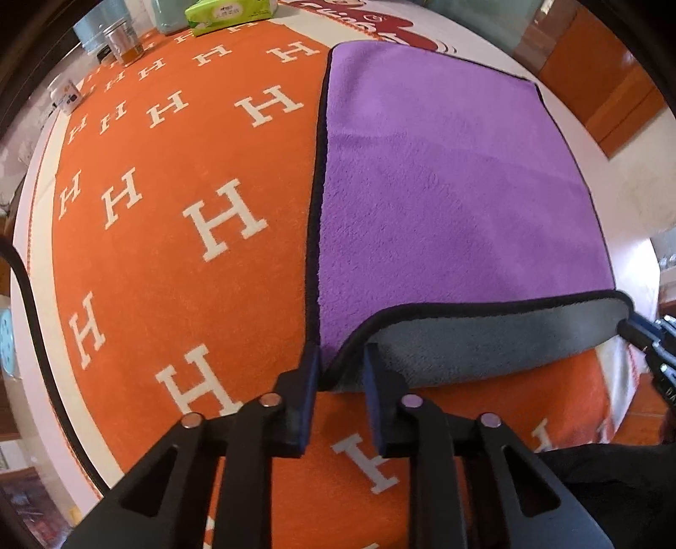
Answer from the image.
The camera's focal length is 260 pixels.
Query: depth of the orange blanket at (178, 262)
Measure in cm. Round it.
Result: Depth: 14 cm.
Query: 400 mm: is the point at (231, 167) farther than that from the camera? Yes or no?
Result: No
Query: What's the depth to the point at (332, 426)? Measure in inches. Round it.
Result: Looks like 5 in.
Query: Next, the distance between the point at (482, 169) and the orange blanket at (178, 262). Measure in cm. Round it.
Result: About 22 cm.
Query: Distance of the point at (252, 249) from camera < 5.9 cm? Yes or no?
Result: No
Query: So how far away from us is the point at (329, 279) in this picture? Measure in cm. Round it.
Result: Looks like 14 cm.
